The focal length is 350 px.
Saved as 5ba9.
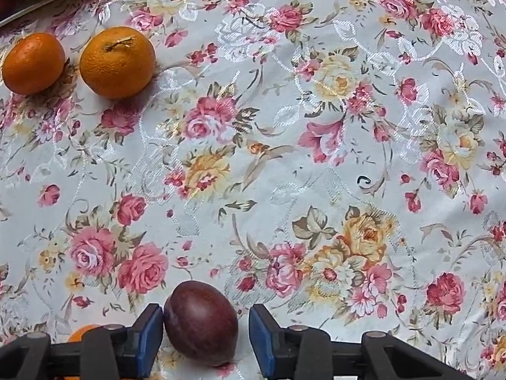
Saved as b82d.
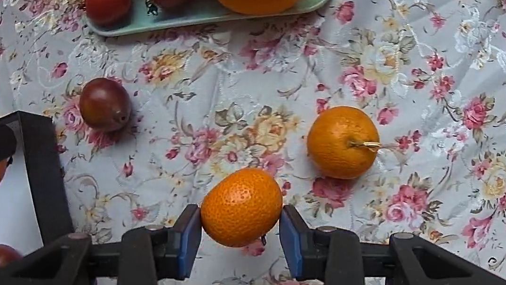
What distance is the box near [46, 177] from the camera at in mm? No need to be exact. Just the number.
209

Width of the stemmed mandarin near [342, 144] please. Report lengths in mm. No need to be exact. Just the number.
41

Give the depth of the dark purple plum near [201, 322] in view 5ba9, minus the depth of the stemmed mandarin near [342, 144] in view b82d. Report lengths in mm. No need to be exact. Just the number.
-54

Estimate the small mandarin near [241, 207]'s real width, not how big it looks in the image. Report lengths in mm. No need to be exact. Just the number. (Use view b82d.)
32

